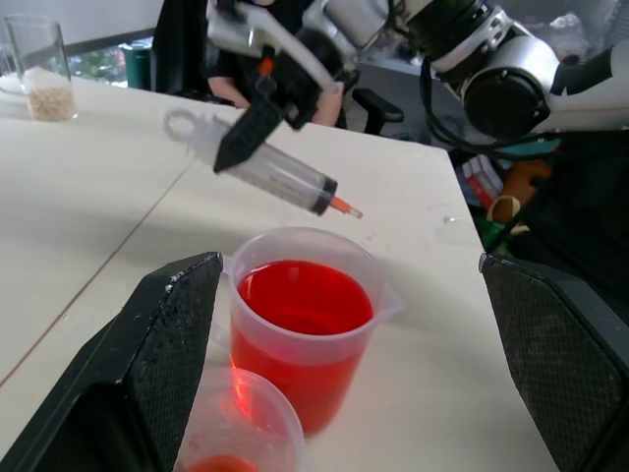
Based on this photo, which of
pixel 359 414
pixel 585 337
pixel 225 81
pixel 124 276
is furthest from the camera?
pixel 225 81

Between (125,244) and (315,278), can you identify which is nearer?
(315,278)

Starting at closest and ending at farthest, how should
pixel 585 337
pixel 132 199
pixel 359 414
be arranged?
pixel 585 337 → pixel 359 414 → pixel 132 199

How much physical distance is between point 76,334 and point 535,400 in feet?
0.97

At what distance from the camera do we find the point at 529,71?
11.06 inches

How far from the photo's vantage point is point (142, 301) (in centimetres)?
6.9

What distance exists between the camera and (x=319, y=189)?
302 mm

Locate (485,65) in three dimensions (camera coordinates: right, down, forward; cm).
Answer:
(13.1, -13.4, 29.6)

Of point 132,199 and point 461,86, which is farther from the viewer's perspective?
point 132,199

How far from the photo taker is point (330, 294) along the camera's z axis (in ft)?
0.84

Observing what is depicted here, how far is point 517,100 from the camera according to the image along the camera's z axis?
0.953ft

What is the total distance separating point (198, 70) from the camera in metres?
1.16

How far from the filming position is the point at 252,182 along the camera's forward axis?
298mm

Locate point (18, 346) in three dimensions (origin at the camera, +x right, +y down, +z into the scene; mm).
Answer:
(-203, 74, 261)

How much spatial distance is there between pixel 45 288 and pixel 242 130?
0.666 ft

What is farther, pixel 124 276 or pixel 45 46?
pixel 45 46

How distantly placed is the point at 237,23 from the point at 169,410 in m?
0.28

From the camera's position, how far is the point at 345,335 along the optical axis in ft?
0.64

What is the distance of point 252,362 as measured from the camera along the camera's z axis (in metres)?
0.21

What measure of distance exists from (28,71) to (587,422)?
0.65m

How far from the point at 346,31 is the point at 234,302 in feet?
0.67

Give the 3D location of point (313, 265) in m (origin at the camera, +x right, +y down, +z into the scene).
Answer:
(-0.001, 0.018, 0.257)

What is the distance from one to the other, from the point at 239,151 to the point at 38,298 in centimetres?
19.4
